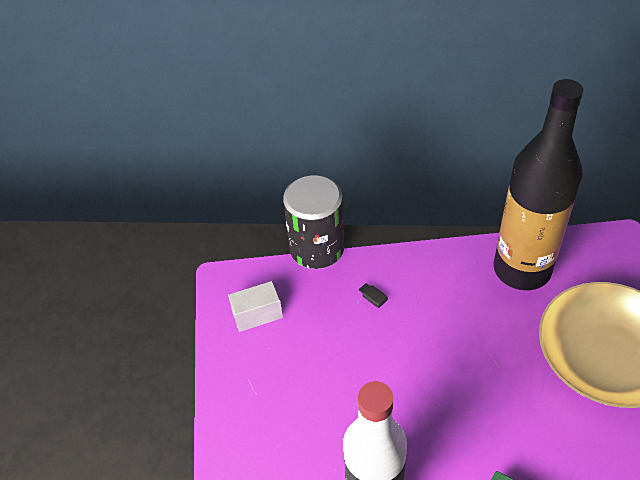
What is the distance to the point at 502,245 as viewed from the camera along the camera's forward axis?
0.975 metres

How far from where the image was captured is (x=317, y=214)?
0.958m

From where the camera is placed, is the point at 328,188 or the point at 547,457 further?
the point at 328,188

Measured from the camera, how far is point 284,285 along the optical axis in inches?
40.51

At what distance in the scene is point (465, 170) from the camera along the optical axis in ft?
4.693

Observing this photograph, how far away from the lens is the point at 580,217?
1.513 meters

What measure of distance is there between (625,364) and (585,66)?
1.717ft

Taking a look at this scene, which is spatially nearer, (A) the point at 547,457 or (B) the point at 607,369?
(A) the point at 547,457

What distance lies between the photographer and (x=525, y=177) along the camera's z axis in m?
0.868

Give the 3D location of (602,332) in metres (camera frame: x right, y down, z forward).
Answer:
(0.345, 0.113, 0.956)

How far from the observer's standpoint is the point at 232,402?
36.46 inches

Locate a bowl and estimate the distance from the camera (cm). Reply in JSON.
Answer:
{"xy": [595, 341], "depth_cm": 94.9}

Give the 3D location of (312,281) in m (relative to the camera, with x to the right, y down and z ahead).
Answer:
(-0.010, 0.055, 1.031)

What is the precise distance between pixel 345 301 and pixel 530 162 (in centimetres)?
29.7

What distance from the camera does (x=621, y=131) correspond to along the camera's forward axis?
1336 mm

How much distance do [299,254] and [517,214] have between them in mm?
284

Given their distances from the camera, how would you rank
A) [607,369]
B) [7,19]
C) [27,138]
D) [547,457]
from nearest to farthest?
[547,457], [607,369], [7,19], [27,138]

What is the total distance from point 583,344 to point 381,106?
1.827 ft

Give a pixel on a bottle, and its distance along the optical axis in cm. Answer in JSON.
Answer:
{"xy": [541, 195], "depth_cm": 86.7}
